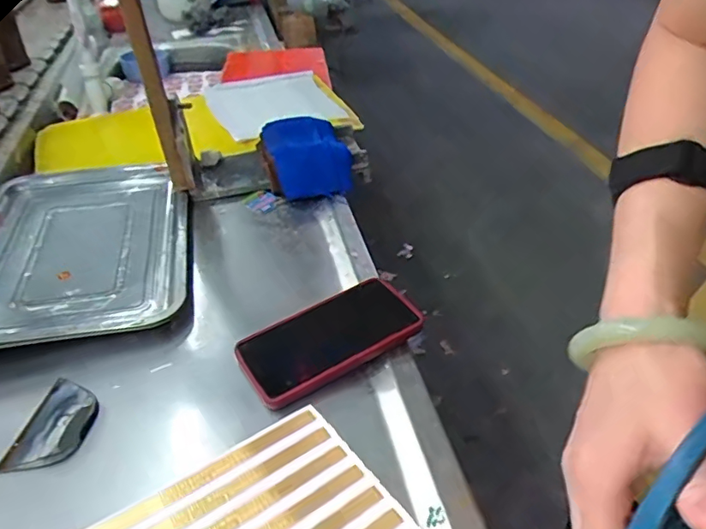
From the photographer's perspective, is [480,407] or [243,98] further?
[480,407]

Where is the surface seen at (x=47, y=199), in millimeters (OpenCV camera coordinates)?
(-417, -90, 688)

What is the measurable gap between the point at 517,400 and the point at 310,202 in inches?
34.91

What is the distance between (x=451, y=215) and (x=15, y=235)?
1.625 meters

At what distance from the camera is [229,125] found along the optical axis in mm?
1048

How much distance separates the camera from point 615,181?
0.343 meters

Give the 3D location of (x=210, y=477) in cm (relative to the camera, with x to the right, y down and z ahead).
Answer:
(-7.4, 11.1, 26.8)

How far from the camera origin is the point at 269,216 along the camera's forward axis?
67.9 cm

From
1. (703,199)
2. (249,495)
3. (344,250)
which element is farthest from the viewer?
(344,250)

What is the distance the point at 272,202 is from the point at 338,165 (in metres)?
0.107

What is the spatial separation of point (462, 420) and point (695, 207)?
1.053m

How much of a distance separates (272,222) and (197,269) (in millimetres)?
126

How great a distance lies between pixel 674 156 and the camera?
322mm

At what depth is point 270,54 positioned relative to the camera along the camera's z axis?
127.5 cm

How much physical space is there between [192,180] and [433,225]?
1.342 metres

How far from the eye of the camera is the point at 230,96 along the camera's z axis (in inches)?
38.77

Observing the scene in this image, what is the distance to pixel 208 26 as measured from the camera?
1.420m

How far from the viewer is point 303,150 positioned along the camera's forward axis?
0.716 meters

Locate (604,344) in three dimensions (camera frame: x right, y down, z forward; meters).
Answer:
(0.136, 0.044, 0.296)

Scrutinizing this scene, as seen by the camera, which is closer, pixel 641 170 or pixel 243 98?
pixel 641 170

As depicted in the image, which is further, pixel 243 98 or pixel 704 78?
pixel 243 98

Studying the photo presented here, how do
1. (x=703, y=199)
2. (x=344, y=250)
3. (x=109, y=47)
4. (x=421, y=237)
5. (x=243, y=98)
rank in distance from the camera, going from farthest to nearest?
(x=421, y=237) > (x=109, y=47) > (x=243, y=98) > (x=344, y=250) > (x=703, y=199)

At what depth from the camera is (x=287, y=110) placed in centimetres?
119.5
